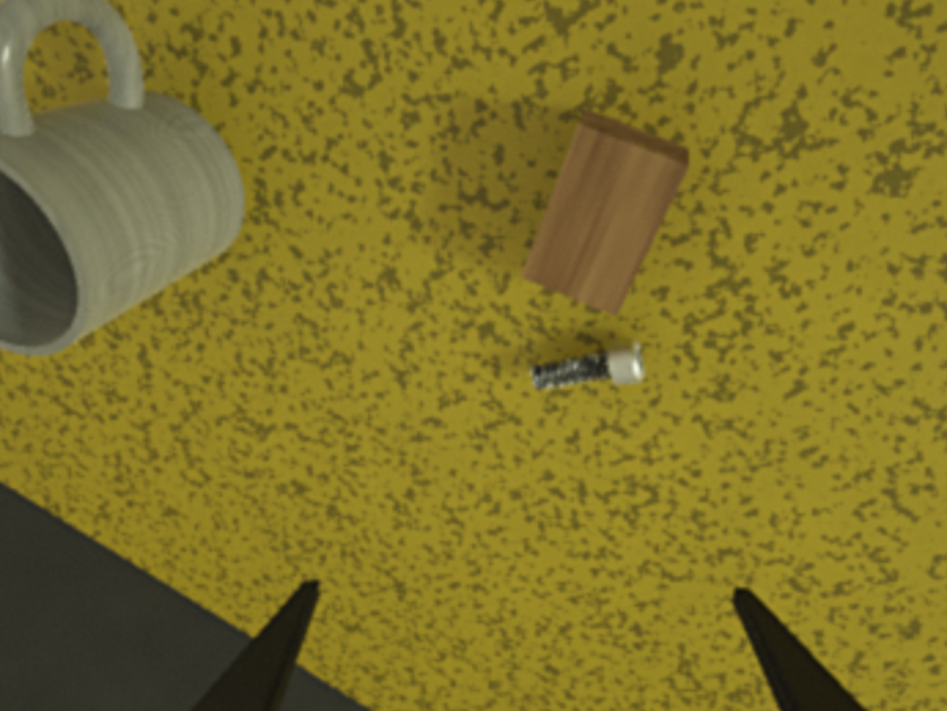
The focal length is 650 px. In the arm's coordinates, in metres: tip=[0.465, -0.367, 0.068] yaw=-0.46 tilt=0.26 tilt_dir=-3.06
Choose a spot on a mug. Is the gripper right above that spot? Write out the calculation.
Mug: pixel (83, 168)
Where the gripper would land: (583, 348)
Offset right in the image ≈ -0.137 m
Offset up in the image ≈ 0.073 m
Image right, in the arm's axes = (cos(yaw), sin(yaw)) = (cos(-0.46), sin(-0.46)) = (0.896, -0.444)
Image up, in the arm's axes = (-sin(yaw), cos(yaw)) = (0.444, 0.896)
Move = offset right · image right + offset up · image up = -0.137 · (0.896, -0.444) + 0.073 · (0.444, 0.896) = (-0.090, 0.126) m
Target = tip + move = (0.465, -0.367) + (-0.090, 0.126) = (0.375, -0.241) m
Distance to move = √((-0.090)² + 0.126²) = 0.155 m
Lined up (within 0.02 m)? 0.155 ≥ 0.02, so no
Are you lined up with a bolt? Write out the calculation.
Bolt: pixel (594, 366)
Where the gripper would land: (583, 348)
Offset right in the image ≈ 0.005 m
Offset up in the image ≈ -0.001 m
Image right, in the arm's axes = (cos(yaw), sin(yaw)) = (cos(-0.46), sin(-0.46)) = (0.896, -0.444)
Image up, in the arm's axes = (-sin(yaw), cos(yaw)) = (0.444, 0.896)
Move = offset right · image right + offset up · image up = 0.005 · (0.896, -0.444) + (-0.001) · (0.444, 0.896) = (0.004, -0.003) m
Target = tip + move = (0.465, -0.367) + (0.004, -0.003) = (0.469, -0.370) m
Distance to move = √(0.004² + (-0.003)²) = 0.005 m
Lined up (within 0.02 m)? 0.005 < 0.02, so yes
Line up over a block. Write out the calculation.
Block: pixel (605, 212)
Where the gripper would land: (583, 348)
Offset right in the image ≈ 0.005 m
Offset up in the image ≈ 0.059 m
Image right, in the arm's axes = (cos(yaw), sin(yaw)) = (cos(-0.46), sin(-0.46)) = (0.896, -0.444)
Image up, in the arm's axes = (-sin(yaw), cos(yaw)) = (0.444, 0.896)
Move = offset right · image right + offset up · image up = 0.005 · (0.896, -0.444) + 0.059 · (0.444, 0.896) = (0.031, 0.051) m
Target = tip + move = (0.465, -0.367) + (0.031, 0.051) = (0.496, -0.316) m
Distance to move = √(0.031² + 0.051²) = 0.060 m
Lined up to begin with (within 0.02 m)? 0.060 ≥ 0.02, so no
